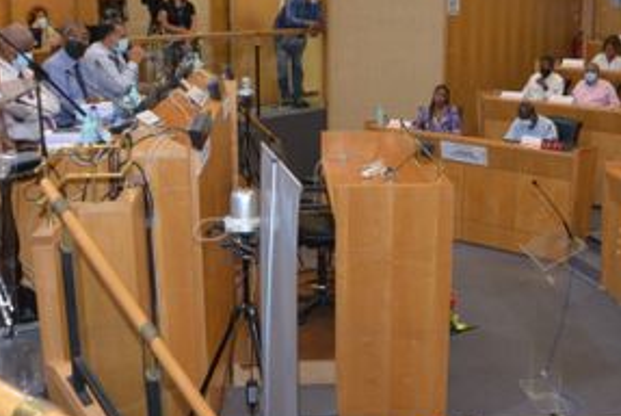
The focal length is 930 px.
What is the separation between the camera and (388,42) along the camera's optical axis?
12.0 metres

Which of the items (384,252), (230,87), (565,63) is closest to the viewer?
(384,252)

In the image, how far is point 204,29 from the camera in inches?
501

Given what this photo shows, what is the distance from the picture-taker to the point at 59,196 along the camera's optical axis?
3190 mm

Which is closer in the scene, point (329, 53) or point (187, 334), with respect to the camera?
point (187, 334)

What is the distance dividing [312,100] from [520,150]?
4.21m

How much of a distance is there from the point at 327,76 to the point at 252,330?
8.22 meters

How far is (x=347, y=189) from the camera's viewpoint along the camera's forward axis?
5017 mm

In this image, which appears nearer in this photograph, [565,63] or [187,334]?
[187,334]

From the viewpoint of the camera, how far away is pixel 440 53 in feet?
39.8

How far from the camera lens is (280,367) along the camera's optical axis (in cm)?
252

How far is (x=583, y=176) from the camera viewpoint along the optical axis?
814 cm

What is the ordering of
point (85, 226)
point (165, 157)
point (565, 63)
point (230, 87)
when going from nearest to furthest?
point (85, 226), point (165, 157), point (230, 87), point (565, 63)

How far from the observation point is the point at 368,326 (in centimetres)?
518

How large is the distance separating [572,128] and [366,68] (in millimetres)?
4010

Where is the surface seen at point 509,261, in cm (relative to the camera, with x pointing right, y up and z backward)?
(180, -48, -823)

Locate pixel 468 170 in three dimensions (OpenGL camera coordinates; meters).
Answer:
(1.49, 0.36, -8.64)

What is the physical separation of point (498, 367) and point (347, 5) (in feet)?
22.9

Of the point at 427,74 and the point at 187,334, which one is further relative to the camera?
the point at 427,74

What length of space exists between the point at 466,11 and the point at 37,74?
30.2 ft

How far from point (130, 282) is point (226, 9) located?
9697mm

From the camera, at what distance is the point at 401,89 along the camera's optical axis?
12.1 meters

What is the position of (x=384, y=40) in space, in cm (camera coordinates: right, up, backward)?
(96, 219, -1198)
